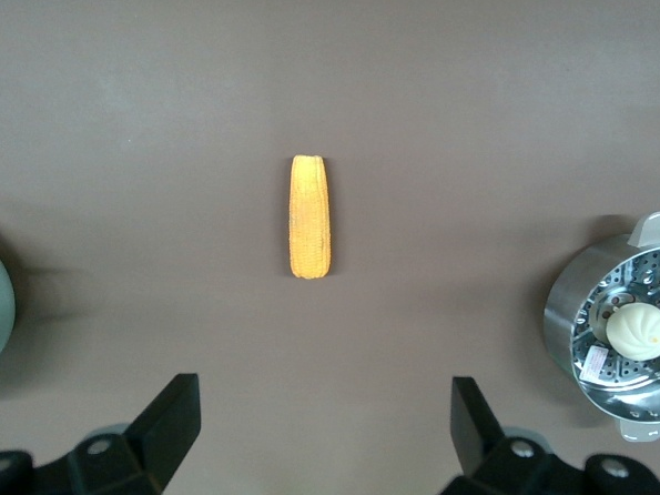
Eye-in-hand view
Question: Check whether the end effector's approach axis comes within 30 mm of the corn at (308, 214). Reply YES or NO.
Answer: NO

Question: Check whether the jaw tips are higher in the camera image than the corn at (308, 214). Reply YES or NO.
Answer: NO

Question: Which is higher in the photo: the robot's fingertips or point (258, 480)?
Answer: the robot's fingertips

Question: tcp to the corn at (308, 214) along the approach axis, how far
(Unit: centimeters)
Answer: 36.2

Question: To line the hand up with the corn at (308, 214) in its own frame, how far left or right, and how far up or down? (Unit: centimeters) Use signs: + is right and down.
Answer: [-4.5, -3.7]

